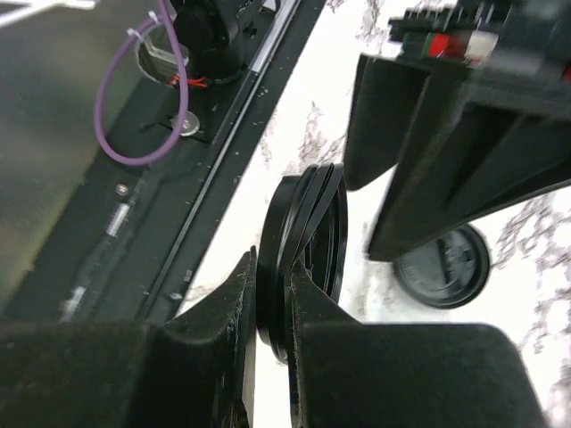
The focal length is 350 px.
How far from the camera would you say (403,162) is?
0.128 metres

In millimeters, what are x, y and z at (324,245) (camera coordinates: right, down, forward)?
(19, 16, 183)

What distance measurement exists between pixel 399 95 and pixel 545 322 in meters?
0.325

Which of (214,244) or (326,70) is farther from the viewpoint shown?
(326,70)

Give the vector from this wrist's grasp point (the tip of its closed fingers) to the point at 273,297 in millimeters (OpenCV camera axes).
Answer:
(1, 9, -27)

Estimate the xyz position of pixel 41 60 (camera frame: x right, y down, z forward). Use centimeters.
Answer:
(-29.6, -18.7, 41.6)

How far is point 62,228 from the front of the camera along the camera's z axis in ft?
1.201

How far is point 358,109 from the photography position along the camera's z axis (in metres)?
0.195

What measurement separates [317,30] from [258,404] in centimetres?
44.0

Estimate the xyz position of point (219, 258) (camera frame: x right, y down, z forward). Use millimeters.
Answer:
(-72, 44, 368)

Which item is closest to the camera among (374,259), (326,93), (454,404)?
(454,404)

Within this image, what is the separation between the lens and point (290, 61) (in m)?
0.435

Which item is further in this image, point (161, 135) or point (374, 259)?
point (161, 135)

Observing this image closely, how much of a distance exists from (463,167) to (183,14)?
11.31 inches

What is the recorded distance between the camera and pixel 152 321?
0.352 m

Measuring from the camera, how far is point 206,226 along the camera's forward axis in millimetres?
378

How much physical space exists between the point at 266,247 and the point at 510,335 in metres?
0.351

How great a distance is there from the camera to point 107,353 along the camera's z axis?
32 mm

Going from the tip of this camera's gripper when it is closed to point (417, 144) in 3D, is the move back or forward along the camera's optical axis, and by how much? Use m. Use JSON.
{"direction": "back", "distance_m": 0.029}

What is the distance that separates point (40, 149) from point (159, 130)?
0.132 m

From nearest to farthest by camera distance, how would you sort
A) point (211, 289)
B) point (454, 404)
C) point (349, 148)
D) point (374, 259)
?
point (454, 404) < point (374, 259) < point (349, 148) < point (211, 289)

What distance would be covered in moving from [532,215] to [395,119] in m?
0.298

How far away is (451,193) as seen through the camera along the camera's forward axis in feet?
0.434

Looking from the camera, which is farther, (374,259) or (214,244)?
(214,244)

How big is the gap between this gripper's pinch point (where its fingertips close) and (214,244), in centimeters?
23.4

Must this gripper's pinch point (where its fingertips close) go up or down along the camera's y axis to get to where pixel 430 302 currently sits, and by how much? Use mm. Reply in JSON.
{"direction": "down", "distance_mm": 66}

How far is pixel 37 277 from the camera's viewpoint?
35.2 cm
